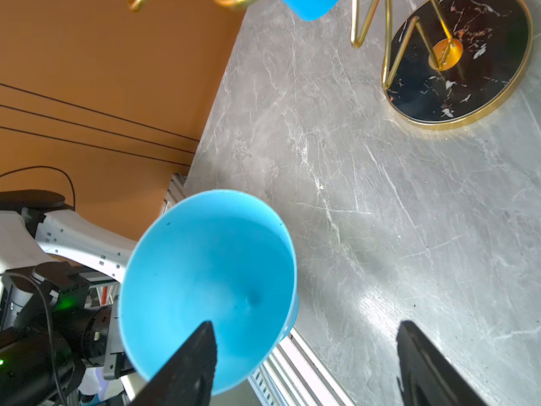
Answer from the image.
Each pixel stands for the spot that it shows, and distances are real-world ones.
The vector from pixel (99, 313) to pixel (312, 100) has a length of 393 mm.
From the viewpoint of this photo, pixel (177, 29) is 607 mm away.
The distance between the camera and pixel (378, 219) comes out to 343 mm.
